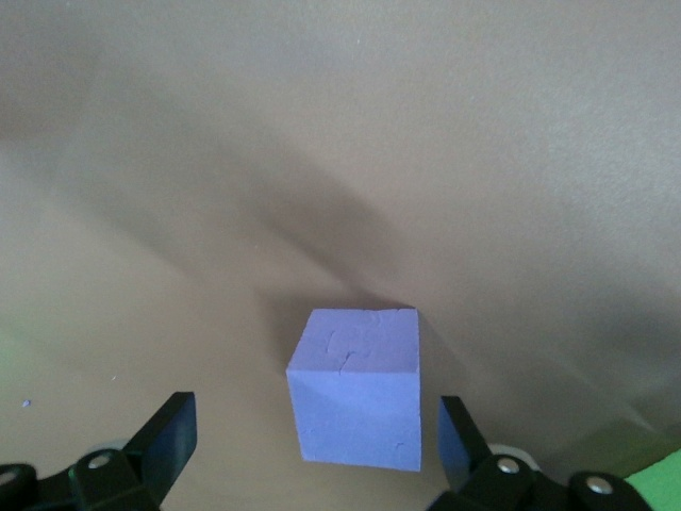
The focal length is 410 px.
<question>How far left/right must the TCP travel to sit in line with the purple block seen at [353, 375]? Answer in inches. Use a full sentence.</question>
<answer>Taken left-right from the claw, the purple block seen at [353, 375] is located 0.6 inches right.</answer>
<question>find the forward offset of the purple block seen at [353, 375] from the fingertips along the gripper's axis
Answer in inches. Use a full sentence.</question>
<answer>The gripper's remaining advance to be level with the purple block seen at [353, 375] is 0.9 inches.</answer>
